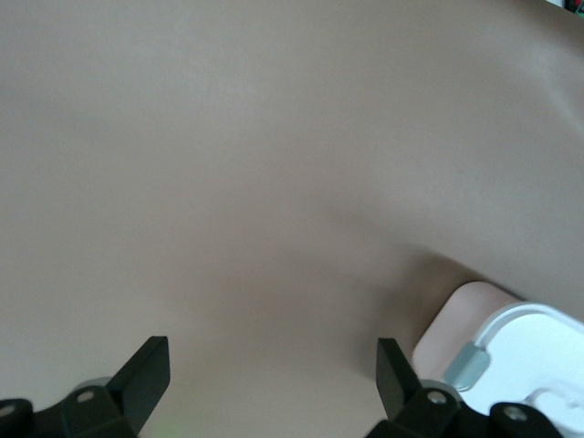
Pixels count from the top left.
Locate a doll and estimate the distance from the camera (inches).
doll not found
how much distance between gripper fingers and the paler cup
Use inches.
not in view
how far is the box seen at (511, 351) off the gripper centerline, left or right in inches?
right by 11.2 inches
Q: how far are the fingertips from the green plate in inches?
not found
